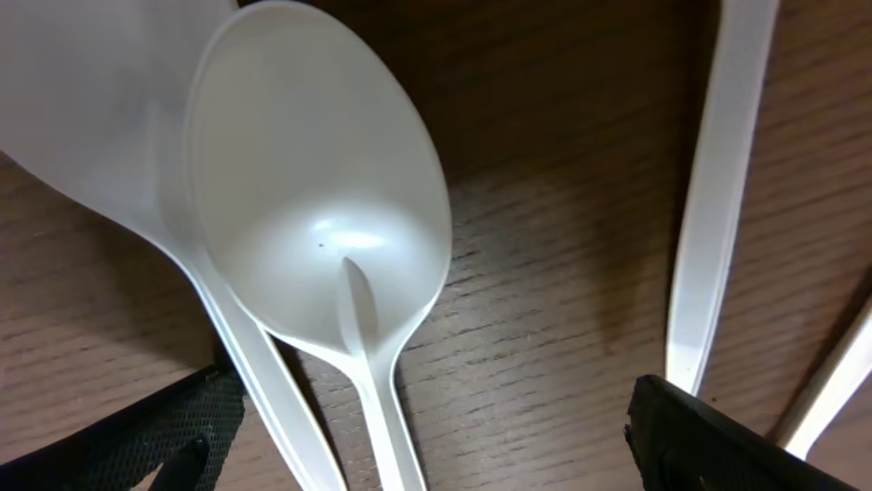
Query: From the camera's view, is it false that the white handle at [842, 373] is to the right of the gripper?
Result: No
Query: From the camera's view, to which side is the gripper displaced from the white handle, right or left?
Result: Left
